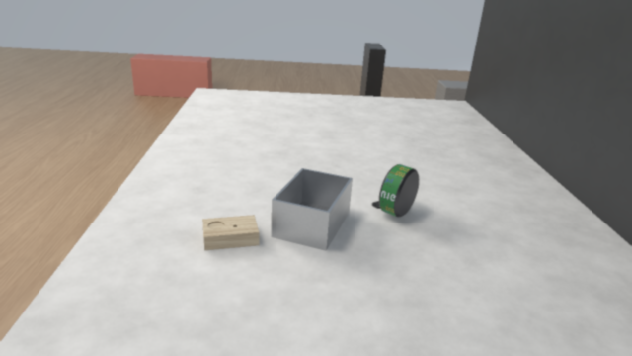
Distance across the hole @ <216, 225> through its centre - 2.5 centimetres
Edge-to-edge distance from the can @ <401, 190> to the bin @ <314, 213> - 4.6 centimetres
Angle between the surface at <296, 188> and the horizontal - 90°
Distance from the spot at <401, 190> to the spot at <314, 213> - 16.0 centimetres
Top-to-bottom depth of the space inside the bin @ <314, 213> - 6.1 centimetres
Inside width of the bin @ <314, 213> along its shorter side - 8.1 centimetres
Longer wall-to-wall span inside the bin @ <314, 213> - 11.7 centimetres
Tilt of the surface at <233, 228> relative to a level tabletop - 1°
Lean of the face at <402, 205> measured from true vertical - 0°
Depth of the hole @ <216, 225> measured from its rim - 0.3 centimetres
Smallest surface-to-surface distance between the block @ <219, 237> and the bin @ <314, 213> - 2.1 centimetres
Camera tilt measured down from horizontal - 26°
